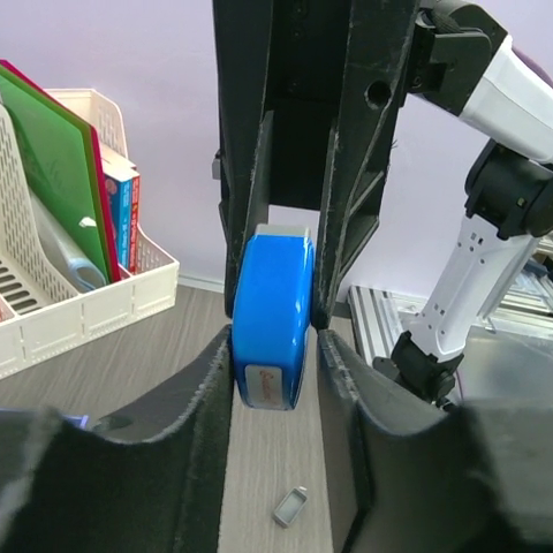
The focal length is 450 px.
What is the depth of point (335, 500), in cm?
9.8
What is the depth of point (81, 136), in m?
0.49
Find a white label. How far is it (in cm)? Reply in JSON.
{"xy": [262, 379], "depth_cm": 13.2}
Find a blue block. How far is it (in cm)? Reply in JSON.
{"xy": [274, 281], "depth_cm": 13.4}
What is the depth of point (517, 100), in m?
0.35
